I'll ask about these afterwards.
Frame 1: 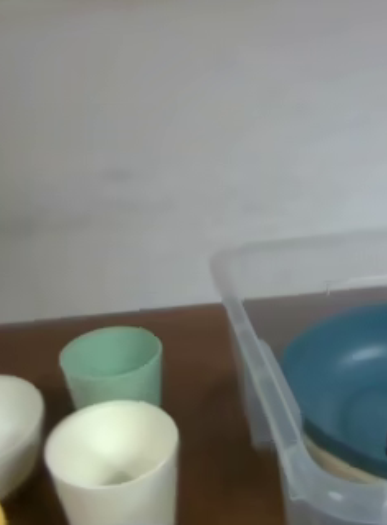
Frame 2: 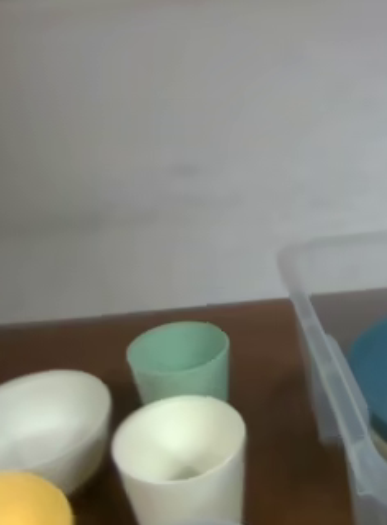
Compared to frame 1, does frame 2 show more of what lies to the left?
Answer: Yes.
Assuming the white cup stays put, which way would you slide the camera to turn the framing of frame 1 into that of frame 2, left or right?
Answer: Left.
